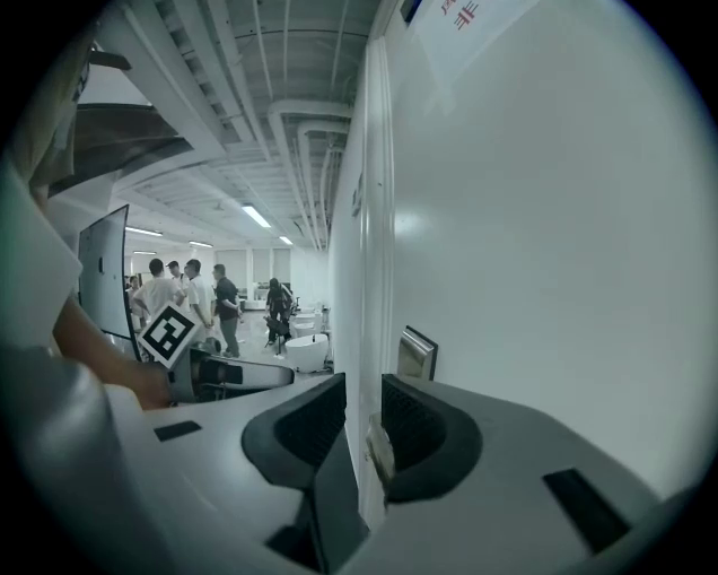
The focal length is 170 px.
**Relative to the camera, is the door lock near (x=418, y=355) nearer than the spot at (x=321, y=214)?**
yes

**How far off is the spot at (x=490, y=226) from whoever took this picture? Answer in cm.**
10.1cm

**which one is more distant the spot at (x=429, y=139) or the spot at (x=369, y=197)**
the spot at (x=369, y=197)

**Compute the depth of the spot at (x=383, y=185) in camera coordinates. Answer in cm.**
29.4cm

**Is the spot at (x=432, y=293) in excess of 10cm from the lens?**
yes

